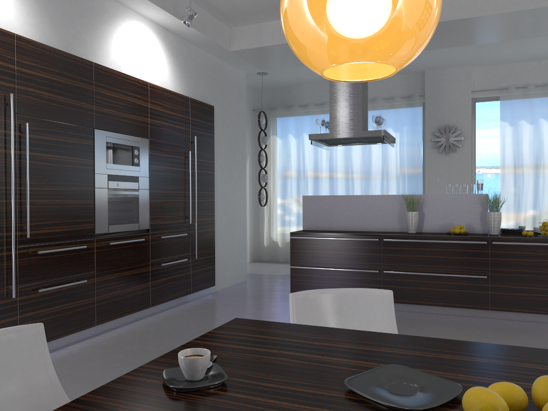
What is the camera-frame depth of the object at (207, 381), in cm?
119.9
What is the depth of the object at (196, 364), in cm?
120.6
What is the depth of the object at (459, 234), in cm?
525.2
